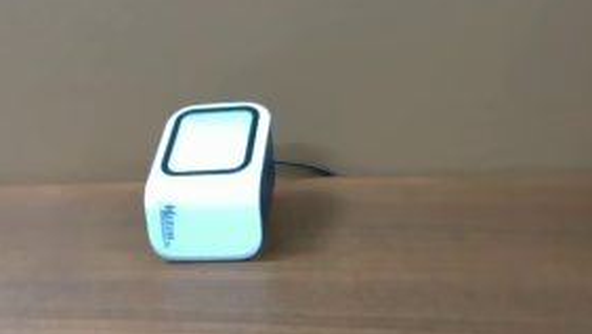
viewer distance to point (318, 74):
24 inches.
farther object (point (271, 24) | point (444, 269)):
Point (271, 24).
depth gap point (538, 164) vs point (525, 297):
7 inches.
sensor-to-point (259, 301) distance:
18 inches.
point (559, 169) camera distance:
24 inches.
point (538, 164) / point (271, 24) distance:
10 inches.
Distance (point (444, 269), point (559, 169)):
8 inches.
